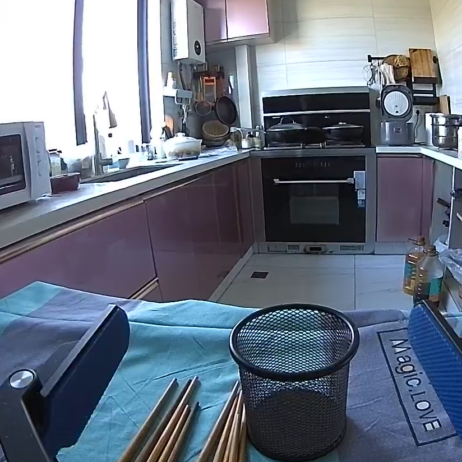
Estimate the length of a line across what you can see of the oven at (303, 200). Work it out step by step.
True span ≈ 86.2 cm
Edge pixels: (262, 200), (375, 200)
Apparent span = 375 − 262 = 113 px
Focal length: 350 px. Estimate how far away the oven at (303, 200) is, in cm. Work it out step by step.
Distance = focal length × true span / apparent span = 350 × 86.2 / 113 = 267.0 cm
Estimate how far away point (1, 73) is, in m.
1.17
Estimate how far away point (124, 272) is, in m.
1.09
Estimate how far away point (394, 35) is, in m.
2.63
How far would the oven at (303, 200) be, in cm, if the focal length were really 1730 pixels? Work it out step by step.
Distance = focal length × true span / apparent span = 1730 × 86.2 / 113 = 1319.7 cm
